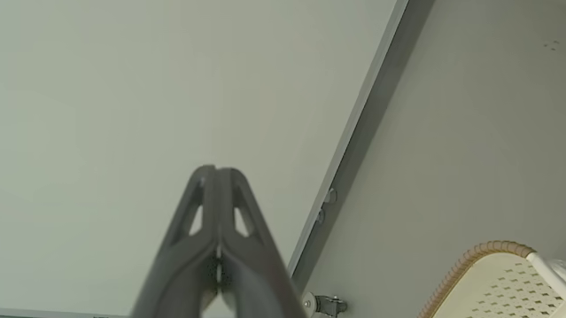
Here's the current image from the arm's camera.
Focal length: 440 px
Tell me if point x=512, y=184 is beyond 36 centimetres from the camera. yep
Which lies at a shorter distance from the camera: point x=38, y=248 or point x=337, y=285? point x=38, y=248
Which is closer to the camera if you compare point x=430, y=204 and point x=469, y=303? point x=469, y=303
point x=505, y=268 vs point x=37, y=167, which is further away point x=37, y=167
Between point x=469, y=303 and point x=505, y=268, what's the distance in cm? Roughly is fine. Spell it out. six centimetres
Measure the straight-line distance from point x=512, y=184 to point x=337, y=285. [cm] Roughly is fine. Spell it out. forty-seven centimetres
